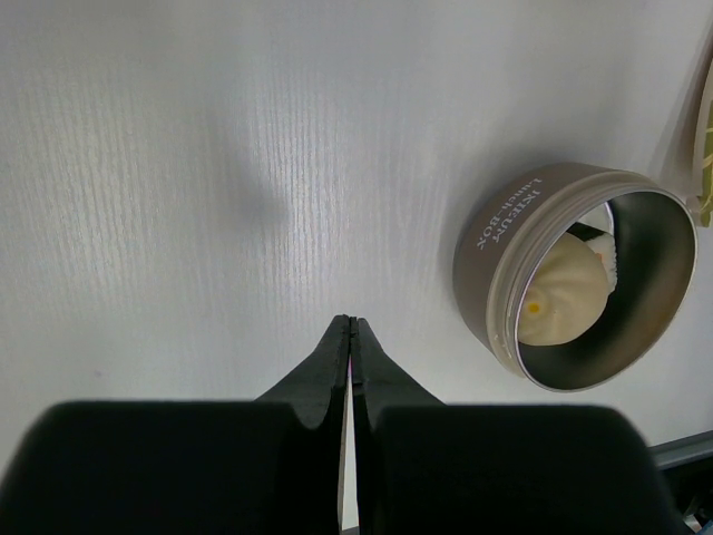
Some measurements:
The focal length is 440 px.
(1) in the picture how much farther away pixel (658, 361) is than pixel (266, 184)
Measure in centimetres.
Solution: by 14.9 cm
